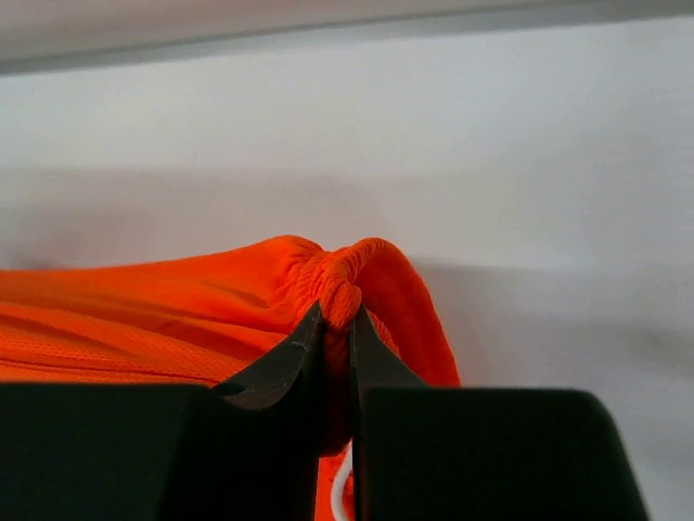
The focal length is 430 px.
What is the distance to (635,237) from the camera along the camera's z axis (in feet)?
0.96

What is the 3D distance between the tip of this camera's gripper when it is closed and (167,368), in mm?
77

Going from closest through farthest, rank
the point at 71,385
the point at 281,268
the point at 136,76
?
the point at 71,385, the point at 281,268, the point at 136,76

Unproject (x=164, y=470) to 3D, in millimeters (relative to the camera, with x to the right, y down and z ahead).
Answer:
(-14, 15, 30)

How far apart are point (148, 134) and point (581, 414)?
476 mm

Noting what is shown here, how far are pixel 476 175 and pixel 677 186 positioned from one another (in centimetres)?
13.6

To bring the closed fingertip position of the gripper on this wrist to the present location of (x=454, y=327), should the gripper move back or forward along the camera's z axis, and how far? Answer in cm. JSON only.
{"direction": "forward", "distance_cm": 16.6}

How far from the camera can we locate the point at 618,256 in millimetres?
294

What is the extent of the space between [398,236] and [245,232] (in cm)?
13.6

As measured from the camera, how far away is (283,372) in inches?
3.39

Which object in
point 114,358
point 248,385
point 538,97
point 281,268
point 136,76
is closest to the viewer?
point 248,385

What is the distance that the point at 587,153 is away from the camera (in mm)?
312

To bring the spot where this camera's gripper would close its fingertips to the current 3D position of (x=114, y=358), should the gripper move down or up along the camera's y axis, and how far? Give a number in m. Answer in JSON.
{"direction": "down", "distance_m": 0.023}

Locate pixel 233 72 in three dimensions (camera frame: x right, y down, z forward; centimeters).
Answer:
(-12.1, -18.1, 41.5)

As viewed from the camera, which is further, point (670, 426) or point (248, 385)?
point (670, 426)

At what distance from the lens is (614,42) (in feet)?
1.06

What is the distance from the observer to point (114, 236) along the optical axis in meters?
0.41

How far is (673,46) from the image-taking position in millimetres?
310

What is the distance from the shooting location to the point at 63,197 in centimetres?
44.1

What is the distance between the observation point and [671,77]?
306 mm

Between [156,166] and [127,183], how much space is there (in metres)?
0.04

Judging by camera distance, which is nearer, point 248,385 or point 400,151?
point 248,385

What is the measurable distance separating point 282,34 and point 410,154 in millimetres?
184

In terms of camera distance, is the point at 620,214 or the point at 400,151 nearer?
the point at 620,214

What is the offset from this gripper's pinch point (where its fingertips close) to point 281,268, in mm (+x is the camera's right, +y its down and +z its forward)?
(-31, -14, 58)

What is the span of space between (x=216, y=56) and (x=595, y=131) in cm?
35.4

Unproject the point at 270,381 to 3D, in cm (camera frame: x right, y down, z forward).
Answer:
(-1.6, 2.4, 8.1)
